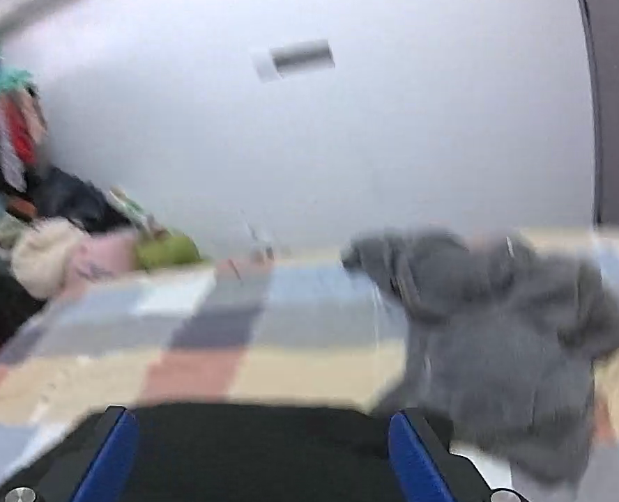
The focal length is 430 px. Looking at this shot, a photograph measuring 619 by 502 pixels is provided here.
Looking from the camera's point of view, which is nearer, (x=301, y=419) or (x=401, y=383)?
(x=301, y=419)

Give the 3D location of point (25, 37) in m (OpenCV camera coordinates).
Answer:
(-1.517, -1.268, 1.795)

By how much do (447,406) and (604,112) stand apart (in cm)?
180.3

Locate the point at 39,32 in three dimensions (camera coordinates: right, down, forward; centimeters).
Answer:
(-141.1, -126.4, 178.7)

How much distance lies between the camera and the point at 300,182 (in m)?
2.022

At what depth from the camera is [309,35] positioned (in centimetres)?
174.0

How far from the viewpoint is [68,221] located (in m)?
1.863

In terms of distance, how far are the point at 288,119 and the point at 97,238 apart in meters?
1.064

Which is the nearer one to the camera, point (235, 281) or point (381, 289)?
point (381, 289)

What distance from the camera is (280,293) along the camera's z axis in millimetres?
1006

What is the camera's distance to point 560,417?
444mm

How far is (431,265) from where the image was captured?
790 millimetres

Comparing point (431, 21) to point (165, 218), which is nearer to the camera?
point (431, 21)

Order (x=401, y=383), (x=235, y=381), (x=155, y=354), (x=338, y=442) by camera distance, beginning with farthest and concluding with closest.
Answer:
(x=155, y=354), (x=235, y=381), (x=401, y=383), (x=338, y=442)

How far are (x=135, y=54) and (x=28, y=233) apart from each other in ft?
3.380

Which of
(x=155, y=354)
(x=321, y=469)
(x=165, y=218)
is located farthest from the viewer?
(x=165, y=218)

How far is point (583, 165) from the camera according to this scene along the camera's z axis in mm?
1786

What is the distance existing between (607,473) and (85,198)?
2274 millimetres

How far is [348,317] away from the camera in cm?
85.9

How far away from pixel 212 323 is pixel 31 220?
153.7cm

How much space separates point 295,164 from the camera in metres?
1.989

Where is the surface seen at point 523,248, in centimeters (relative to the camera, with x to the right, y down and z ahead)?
(46.0, -1.5, 84.1)

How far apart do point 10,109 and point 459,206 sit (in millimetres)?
2151
